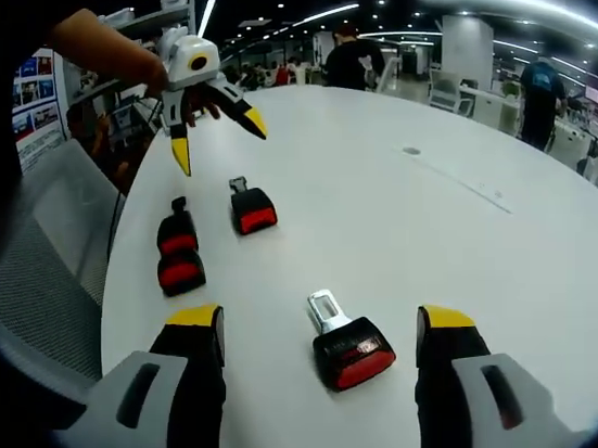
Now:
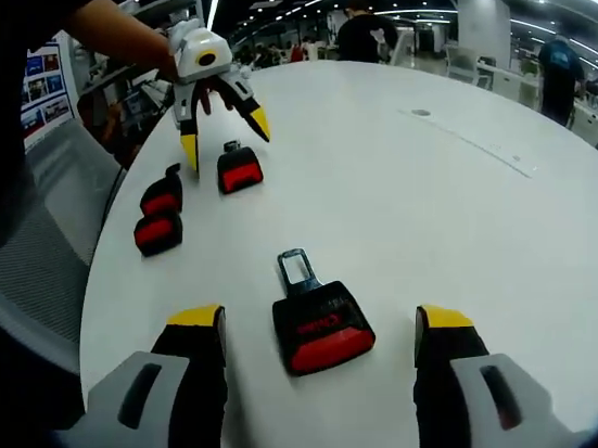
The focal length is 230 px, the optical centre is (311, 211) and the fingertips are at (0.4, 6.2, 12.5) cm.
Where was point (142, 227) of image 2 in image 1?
[165, 269]
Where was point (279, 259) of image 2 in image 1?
[309, 301]
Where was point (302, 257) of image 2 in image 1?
[329, 298]
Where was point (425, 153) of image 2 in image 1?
[417, 193]
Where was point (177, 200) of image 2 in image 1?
[193, 239]
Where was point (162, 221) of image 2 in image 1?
[185, 264]
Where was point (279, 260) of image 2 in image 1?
[309, 302]
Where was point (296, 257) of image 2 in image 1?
[324, 298]
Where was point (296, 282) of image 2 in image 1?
[327, 320]
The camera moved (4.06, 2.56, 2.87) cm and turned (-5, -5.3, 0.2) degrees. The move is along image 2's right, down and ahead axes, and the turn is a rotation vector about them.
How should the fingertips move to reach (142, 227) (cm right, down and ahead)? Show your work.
Match in image 1: (165, 269)
Lens distortion: too large to triangulate
Depth ≈ 18.3 cm
Right of the camera ≈ -16.8 cm
Down from the camera ≈ 1.5 cm
Offset = (right, down, depth) - fingertips = (-16.8, 1.5, 18.3) - (0.4, 6.2, 12.5) = (-17.2, -4.7, 5.8) cm
Between the fingers? no
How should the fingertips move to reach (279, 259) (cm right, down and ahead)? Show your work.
Match in image 1: (309, 301)
Lens distortion: small
Corrected for the turn = (309, 301) rotated by (5, 5.3, -0.2) degrees = (330, 279)
Parallax in x = 330 - 279 = 51 px
Pixels from centre = 330 - 311 = 19 px
Depth = (focal length * move right - pixels from centre * move ahead) / parallax = (230 * 4.06 - 19 * 2.87) / 51 = (933.8 - 54.53) / 51 = 879.27 / 51 = 17.2 cm
Right of the camera = (x - centre x) * depth / focal length = (279 - 311) * 17.2 / 230 = -2.4 cm
Down from the camera = (y - centre y) * depth / focal length = (259 - 211) * 17.2 / 230 = 3.6 cm
Offset = (right, down, depth) - fingertips = (-2.4, 3.6, 17.2) - (0.4, 6.2, 12.5) = (-2.8, -2.6, 4.7) cm
Between the fingers? no
